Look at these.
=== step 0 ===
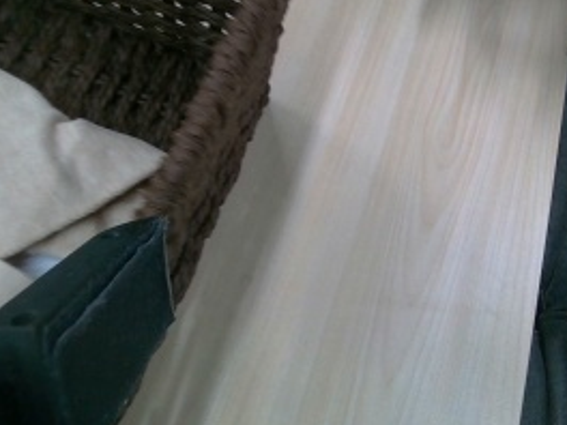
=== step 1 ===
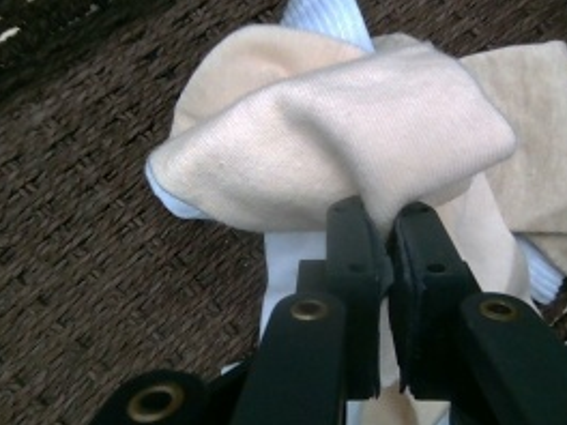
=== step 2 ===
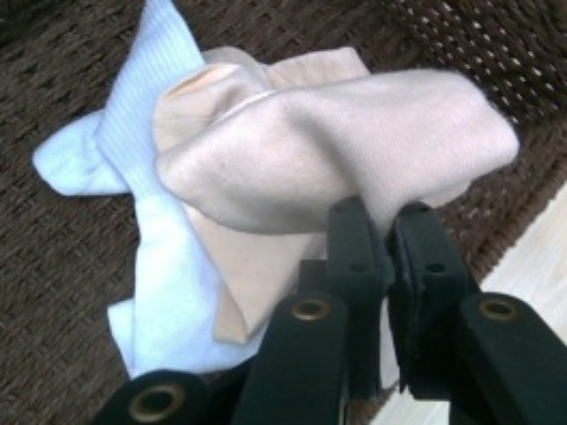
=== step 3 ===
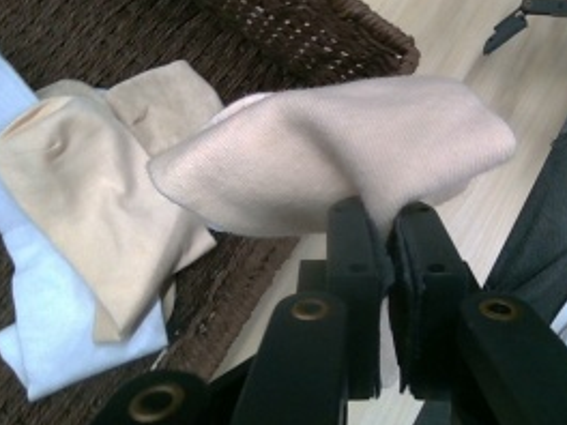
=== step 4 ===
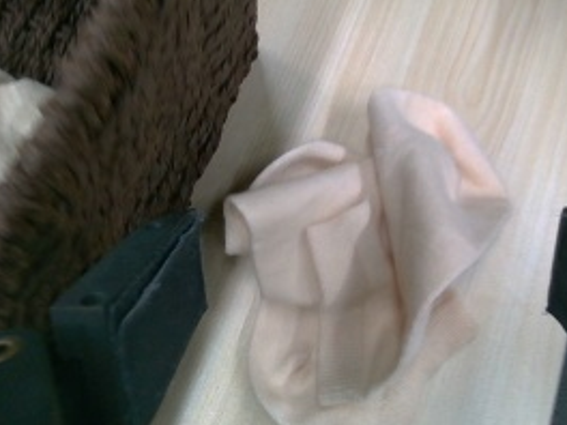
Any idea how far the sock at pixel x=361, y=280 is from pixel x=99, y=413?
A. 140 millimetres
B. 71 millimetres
A. 140 millimetres

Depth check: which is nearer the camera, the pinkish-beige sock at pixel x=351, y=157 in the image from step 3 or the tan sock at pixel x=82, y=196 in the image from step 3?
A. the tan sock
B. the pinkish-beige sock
B. the pinkish-beige sock

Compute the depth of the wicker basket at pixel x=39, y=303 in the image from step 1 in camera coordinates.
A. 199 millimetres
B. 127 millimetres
A. 199 millimetres

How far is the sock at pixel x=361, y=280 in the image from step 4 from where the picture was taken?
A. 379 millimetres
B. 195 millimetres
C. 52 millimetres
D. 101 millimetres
B. 195 millimetres

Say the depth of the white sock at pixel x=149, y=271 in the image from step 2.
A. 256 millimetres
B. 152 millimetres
A. 256 millimetres

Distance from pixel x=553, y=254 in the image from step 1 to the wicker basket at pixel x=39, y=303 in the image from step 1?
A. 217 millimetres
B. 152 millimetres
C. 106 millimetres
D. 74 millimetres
A. 217 millimetres

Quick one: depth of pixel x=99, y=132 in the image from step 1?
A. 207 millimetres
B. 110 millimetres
A. 207 millimetres

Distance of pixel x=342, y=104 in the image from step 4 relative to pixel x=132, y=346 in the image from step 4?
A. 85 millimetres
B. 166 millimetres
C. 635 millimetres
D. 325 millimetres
B. 166 millimetres

